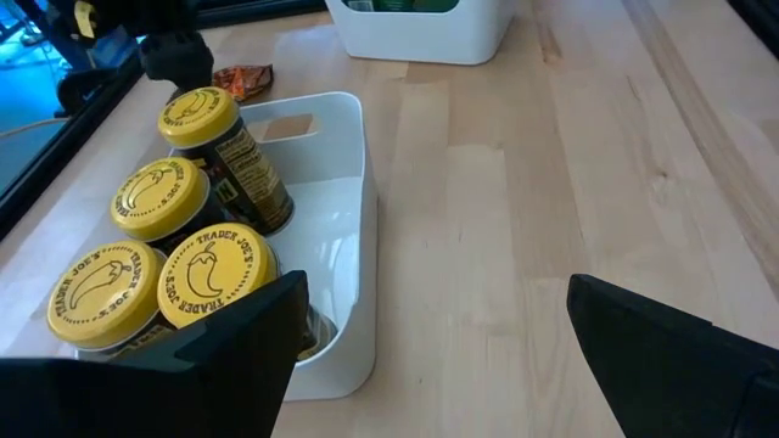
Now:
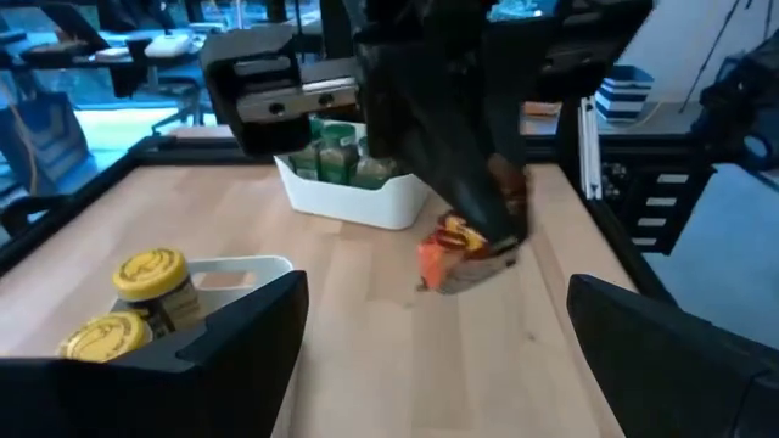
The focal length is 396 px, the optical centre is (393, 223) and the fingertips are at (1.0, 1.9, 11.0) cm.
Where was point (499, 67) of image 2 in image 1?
out of view
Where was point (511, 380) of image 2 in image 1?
[639, 223]
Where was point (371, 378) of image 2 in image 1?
[463, 228]
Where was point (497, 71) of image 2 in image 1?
out of view
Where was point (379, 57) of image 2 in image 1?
out of view
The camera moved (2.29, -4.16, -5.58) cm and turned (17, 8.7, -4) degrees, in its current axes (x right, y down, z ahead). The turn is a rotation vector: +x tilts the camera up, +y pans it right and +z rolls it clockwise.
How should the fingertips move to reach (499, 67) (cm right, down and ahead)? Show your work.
Match in image 1: out of view, so can't triangulate
Depth ≈ 14.4 cm
Right of the camera = (x - centre x) * depth / focal length = (499 - 393) * 14.4 / 396 = 3.9 cm
Down from the camera = (y - centre y) * depth / focal length = (67 - 223) * 14.4 / 396 = -5.7 cm
From the fingertips = (right, down, depth) - fingertips = (3.9, -5.7, 14.4) - (1.0, 1.9, 11.0) = (2.9, -7.6, 3.4) cm
If I closed now, would that point be between the fingertips? no
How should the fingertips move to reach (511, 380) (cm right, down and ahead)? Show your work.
Match in image 1: (639, 223)
Lens distortion: small
Corrected for the turn = (639, 223) rotated by (-17, -8.7, 4) degrees = (567, 354)
Parallax in x = 567 - 511 = 56 px
Pixels from centre = 567 - 393 = 174 px
Depth = (focal length * move right - pixels from centre * move ahead) / parallax = (396 * 2.29 - 174 * (-5.58)) / 56 = (906.84 - (-970.92)) / 56 = 1877.76 / 56 = 33.5 cm
Right of the camera ≈ 10.2 cm
Down from the camera ≈ 13.5 cm
From the fingertips = (right, down, depth) - fingertips = (10.2, 13.5, 33.5) - (1.0, 1.9, 11.0) = (9.2, 11.6, 22.5) cm
If I closed now, would that point be between the fingertips? no
